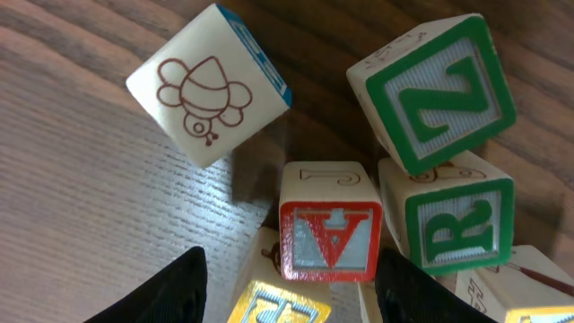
The estimated width of the wooden block @ (329, 203) is 0.03 metres.
The camera depth at the small cube @ (521, 292) is 0.10 metres.
